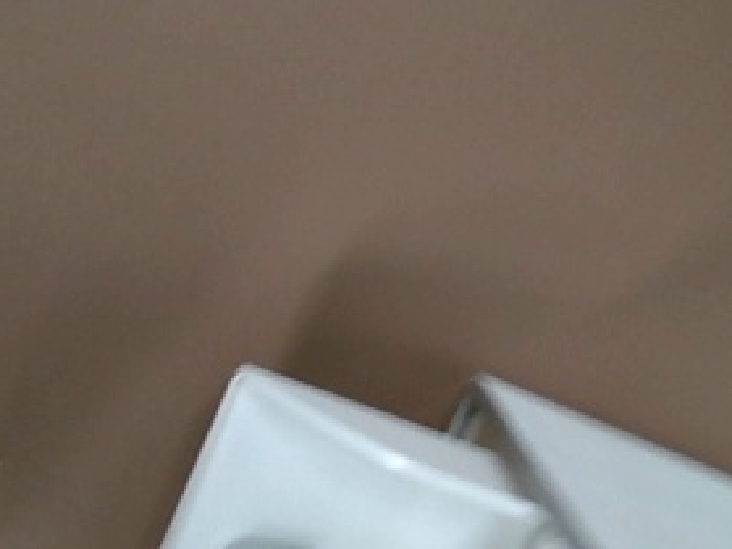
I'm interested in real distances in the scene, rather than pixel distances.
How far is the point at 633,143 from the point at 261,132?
0.19 m

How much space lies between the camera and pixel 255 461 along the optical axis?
0.44m

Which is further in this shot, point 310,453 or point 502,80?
point 502,80

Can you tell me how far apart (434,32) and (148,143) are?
147 millimetres

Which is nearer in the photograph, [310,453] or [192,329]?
[310,453]

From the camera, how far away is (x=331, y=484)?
44.7cm

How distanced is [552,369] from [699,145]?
0.453 ft

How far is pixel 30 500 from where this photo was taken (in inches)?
20.89

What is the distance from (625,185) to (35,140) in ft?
0.96

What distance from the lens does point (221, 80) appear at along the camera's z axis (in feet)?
1.59

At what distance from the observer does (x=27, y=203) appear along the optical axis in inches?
19.35

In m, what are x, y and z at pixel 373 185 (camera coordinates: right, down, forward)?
(0.004, -0.044, 0.507)

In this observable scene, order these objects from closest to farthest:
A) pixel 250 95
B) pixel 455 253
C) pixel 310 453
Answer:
pixel 310 453
pixel 250 95
pixel 455 253

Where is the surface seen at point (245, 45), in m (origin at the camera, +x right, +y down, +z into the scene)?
(-0.057, -0.108, 0.483)

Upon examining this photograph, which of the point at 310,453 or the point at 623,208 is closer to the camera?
the point at 310,453

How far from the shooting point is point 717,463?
57.1 centimetres

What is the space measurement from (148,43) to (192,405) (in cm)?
18.4

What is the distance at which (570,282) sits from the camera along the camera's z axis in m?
0.53

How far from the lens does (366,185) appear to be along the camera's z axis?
0.51 metres

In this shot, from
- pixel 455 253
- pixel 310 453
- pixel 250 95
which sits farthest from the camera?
pixel 455 253

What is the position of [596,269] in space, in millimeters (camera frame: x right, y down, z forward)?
(121, -2, 531)

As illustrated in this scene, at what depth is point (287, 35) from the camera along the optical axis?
48.4 cm

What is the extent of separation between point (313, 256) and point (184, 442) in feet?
0.40
